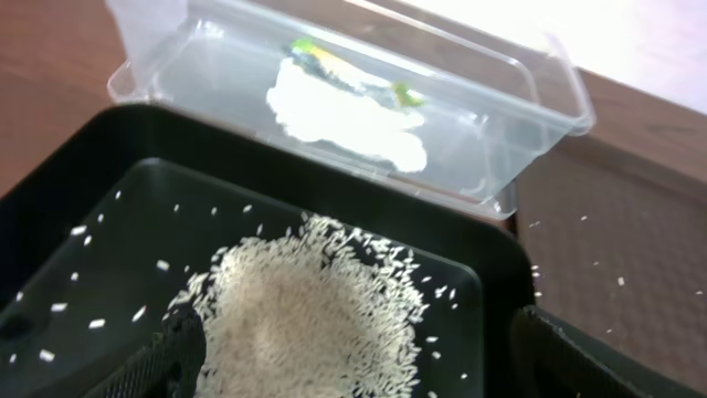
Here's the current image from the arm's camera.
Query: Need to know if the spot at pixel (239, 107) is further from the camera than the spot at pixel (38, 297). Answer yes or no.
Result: yes
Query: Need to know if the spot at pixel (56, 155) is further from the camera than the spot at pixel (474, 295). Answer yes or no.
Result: no
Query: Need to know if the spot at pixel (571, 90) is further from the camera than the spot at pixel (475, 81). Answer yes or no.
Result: no
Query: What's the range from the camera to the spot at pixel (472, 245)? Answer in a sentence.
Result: That's 0.243 metres.
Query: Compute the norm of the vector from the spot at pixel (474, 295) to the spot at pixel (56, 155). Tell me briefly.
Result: Around 0.255 metres, point to point.
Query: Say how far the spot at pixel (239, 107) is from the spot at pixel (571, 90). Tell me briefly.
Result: Somewhere around 0.242 metres.
